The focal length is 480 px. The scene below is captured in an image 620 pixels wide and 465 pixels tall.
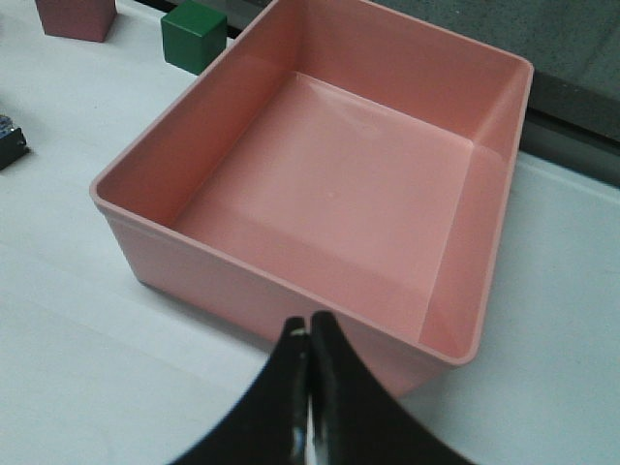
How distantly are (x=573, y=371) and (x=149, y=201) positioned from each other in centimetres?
34.6

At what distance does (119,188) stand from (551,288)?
360 millimetres

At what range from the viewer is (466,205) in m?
0.422

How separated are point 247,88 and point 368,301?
8.60 inches

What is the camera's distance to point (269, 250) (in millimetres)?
389

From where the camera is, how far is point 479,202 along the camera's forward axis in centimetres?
38.8

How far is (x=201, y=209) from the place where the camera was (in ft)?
1.316

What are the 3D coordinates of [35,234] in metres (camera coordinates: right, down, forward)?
(-0.207, 0.010, 0.367)

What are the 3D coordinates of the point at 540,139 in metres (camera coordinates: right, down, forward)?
(0.248, -0.086, 0.511)

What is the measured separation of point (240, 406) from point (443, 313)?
0.938ft

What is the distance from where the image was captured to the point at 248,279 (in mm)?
274

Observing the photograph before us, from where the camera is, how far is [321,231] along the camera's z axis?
0.410 m

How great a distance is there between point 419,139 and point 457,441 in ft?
0.970

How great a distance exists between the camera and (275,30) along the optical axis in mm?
444

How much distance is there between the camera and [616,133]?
18.02 inches

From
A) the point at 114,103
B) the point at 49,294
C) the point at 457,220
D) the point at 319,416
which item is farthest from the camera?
the point at 114,103

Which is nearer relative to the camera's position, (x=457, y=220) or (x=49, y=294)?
(x=49, y=294)

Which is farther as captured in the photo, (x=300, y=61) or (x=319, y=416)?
(x=300, y=61)

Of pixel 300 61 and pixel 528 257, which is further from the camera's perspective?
pixel 300 61

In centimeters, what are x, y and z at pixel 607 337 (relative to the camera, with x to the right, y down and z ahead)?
(24.8, 9.6, 39.7)

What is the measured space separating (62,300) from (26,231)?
0.070 meters

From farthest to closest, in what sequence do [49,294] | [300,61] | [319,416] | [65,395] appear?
[300,61]
[49,294]
[65,395]
[319,416]

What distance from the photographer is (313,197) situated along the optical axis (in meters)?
0.430
